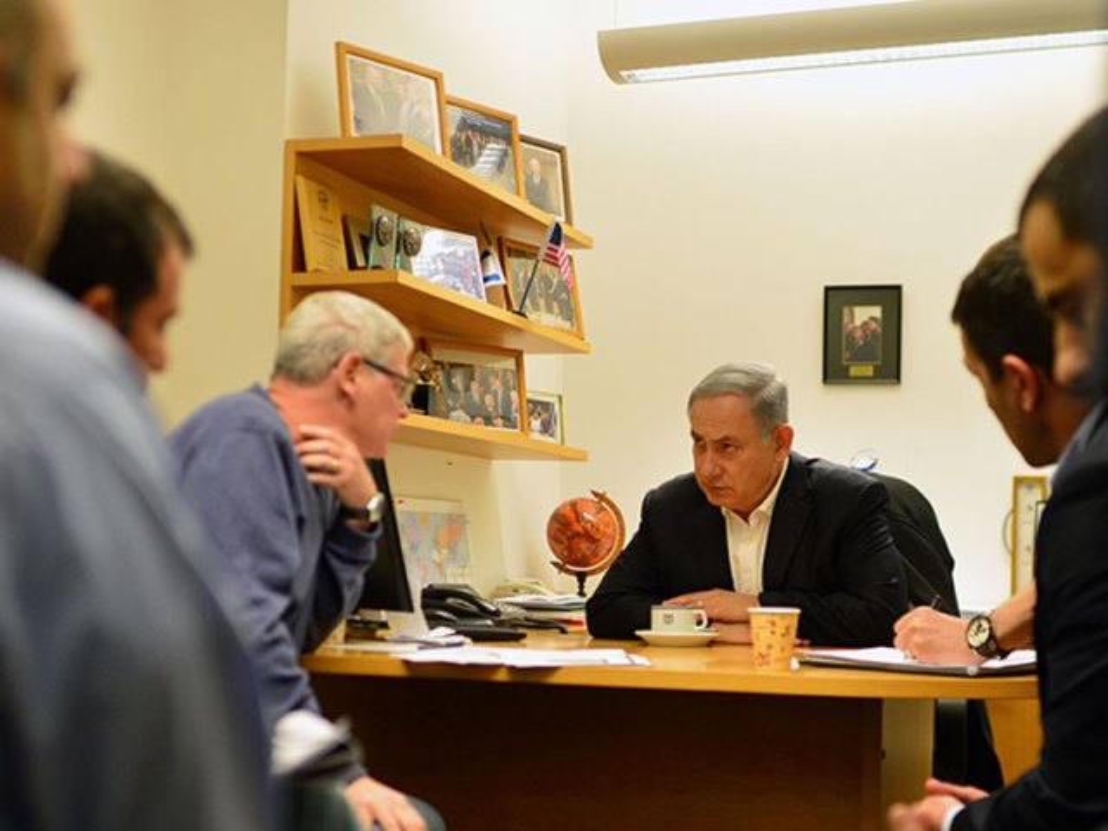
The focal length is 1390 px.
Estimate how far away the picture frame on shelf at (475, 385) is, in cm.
403.5
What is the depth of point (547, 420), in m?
4.74
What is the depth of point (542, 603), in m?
4.00
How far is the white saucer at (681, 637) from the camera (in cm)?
292.6
